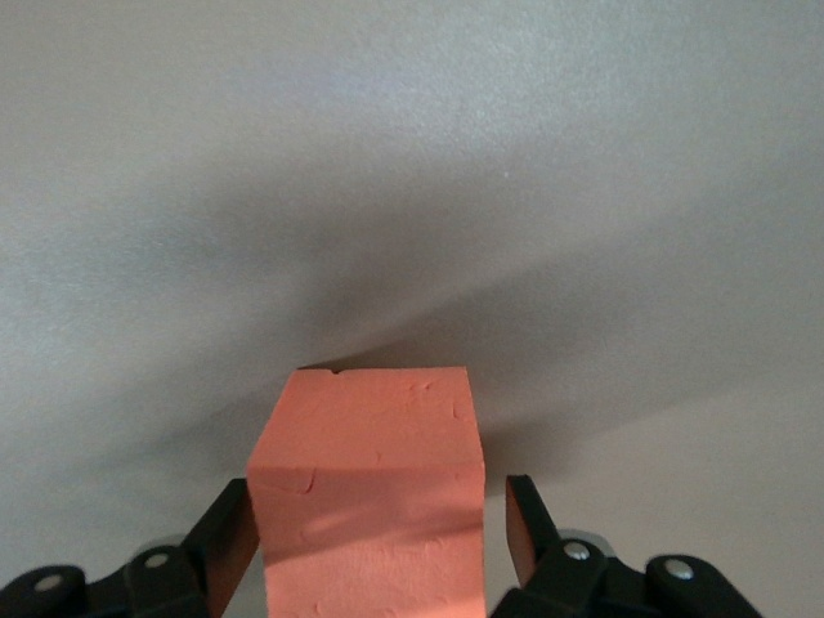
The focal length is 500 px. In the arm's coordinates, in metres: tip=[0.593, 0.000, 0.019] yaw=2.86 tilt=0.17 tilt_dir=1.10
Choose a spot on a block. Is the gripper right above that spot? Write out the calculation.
Block: pixel (367, 489)
Where the gripper would land: (382, 492)
Gap right in the image ≈ 0.001 m
Gap up in the image ≈ 0.032 m
Image right, in the arm's axes = (cos(yaw), sin(yaw)) = (cos(2.86), sin(2.86)) = (-0.961, 0.278)
Image up, in the arm's axes = (-sin(yaw), cos(yaw)) = (-0.278, -0.961)
Move = gap right × image right + gap up × image up = 0.001 × (-0.961, 0.278) + 0.032 × (-0.278, -0.961) = (-0.010, -0.030) m
New position = tip + move = (0.593, 0.000) + (-0.010, -0.030) = (0.583, -0.030) m
Distance to move = √((-0.010)² + (-0.030)²) = 0.032 m
Lined up (within 0.02 m)? 0.032 ≥ 0.02, so no
